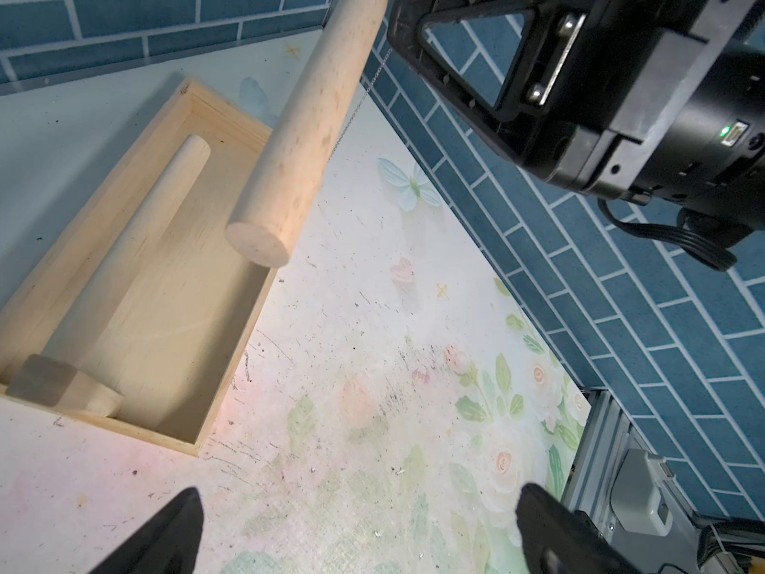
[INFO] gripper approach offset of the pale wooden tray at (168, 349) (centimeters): 16.9
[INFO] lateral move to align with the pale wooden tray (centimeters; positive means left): 16.4
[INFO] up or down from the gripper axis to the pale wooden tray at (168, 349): down
